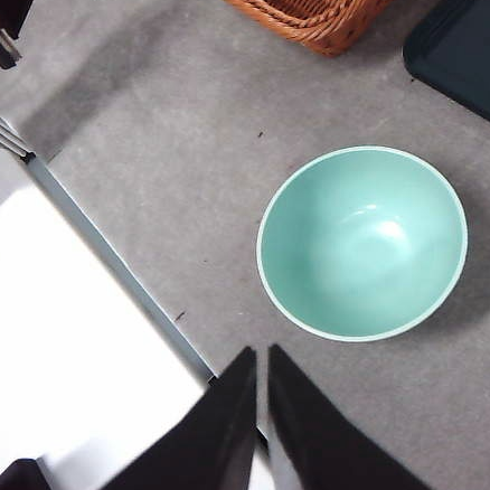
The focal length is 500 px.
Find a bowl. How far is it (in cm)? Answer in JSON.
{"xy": [360, 248], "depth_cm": 34.2}
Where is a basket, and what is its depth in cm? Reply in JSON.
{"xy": [326, 16], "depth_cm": 34.6}
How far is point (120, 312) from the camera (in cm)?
39.1
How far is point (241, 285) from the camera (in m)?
0.365
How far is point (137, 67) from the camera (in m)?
0.486
